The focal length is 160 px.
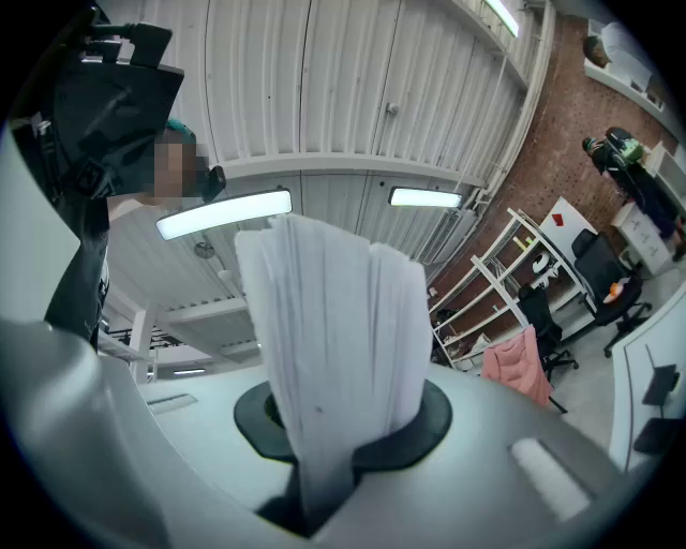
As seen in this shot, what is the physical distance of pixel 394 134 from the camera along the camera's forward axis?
133.9 cm

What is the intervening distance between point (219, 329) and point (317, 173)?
3.602 metres

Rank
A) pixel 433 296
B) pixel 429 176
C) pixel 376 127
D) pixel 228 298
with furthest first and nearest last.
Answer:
1. pixel 433 296
2. pixel 228 298
3. pixel 429 176
4. pixel 376 127

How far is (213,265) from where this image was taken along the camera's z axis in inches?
68.94

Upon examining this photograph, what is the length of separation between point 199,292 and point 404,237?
348.1 centimetres

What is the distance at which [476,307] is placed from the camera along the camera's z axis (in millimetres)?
2920

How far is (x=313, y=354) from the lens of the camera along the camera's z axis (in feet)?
0.203

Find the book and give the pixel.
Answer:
[333,354]

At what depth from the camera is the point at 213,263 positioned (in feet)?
5.686

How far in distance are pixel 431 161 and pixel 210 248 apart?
2667mm

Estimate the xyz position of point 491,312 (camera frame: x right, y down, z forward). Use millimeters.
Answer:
(2968, 842, 2588)

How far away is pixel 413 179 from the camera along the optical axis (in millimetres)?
1844

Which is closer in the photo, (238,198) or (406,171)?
(238,198)

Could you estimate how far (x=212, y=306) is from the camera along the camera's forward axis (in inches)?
84.99

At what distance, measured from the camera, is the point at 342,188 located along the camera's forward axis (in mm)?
1663

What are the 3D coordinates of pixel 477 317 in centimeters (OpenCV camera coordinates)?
(289.3, 102.6, 291.0)

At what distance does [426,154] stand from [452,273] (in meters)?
2.834

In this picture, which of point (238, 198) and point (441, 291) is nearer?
point (238, 198)
